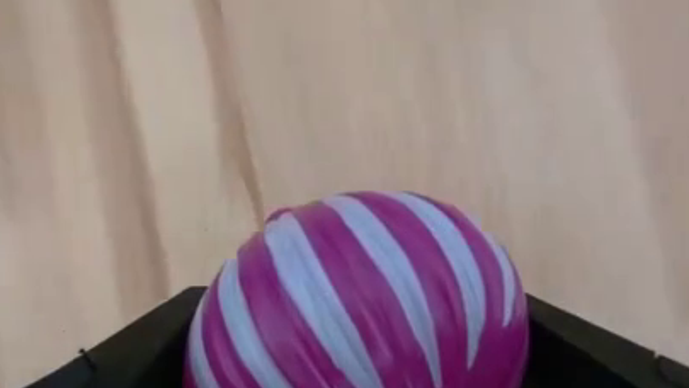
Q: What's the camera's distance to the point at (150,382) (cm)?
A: The camera is 6.9 centimetres from the point at (150,382).
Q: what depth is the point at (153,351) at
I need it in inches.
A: Looks like 2.9 inches.
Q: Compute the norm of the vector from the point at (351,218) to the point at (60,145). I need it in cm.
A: approx 20.4 centimetres
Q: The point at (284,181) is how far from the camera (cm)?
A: Roughly 21.7 centimetres.
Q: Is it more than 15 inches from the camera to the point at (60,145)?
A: No.
